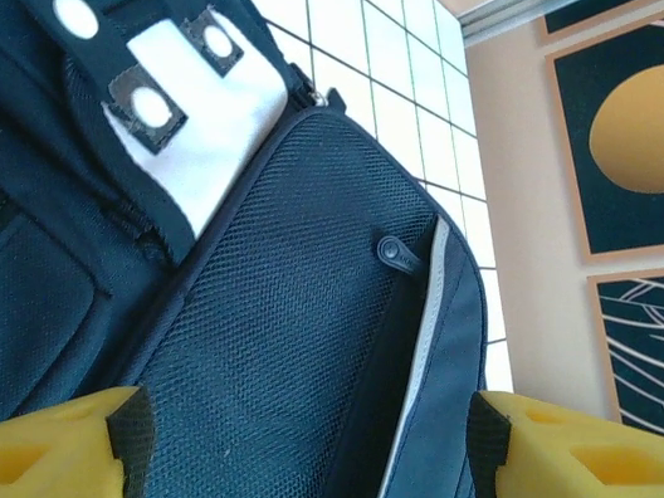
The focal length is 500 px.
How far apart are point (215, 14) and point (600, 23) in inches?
29.29

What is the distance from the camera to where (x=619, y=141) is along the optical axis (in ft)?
2.40

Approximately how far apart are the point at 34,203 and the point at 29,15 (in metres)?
0.06

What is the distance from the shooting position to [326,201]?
0.714 ft

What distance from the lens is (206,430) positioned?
163mm

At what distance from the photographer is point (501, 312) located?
2.446 ft

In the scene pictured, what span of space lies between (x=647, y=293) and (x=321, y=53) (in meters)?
0.56

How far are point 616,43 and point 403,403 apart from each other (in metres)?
0.74

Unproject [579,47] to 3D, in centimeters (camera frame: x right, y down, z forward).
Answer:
(37.6, -30.8, 76.6)

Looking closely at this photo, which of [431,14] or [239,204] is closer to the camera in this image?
[239,204]

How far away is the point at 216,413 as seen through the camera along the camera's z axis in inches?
6.55

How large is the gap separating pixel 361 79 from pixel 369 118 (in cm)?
4.2

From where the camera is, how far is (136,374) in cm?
14.9

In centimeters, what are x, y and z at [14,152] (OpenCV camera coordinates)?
(-9.9, -3.0, 14.7)

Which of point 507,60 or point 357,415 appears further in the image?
point 507,60

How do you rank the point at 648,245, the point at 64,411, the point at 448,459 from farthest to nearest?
the point at 648,245 > the point at 448,459 > the point at 64,411

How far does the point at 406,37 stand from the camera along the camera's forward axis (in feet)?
2.06

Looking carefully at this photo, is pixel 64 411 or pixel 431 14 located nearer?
pixel 64 411

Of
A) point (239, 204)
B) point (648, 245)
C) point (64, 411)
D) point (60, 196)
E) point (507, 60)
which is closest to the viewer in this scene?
point (64, 411)

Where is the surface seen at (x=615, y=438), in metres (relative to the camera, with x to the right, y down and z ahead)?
(0.041, 0.028, 0.076)

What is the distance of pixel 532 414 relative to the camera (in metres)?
0.08

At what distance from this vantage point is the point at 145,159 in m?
0.17

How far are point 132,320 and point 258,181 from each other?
0.07 meters
